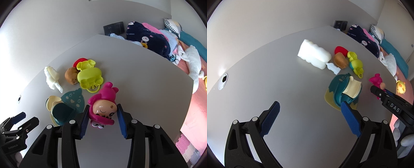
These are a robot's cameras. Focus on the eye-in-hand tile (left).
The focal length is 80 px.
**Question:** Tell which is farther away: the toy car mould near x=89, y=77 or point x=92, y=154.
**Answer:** The toy car mould near x=89, y=77.

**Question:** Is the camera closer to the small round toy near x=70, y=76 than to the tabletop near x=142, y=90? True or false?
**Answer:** False.

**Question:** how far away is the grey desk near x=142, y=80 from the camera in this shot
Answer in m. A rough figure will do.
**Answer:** Roughly 0.16 meters.

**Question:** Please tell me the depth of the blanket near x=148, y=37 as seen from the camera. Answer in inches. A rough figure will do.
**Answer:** Roughly 13 inches.

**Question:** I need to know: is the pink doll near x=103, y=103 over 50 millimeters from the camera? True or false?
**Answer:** True.

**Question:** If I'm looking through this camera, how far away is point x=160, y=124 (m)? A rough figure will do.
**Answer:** Roughly 0.10 meters.

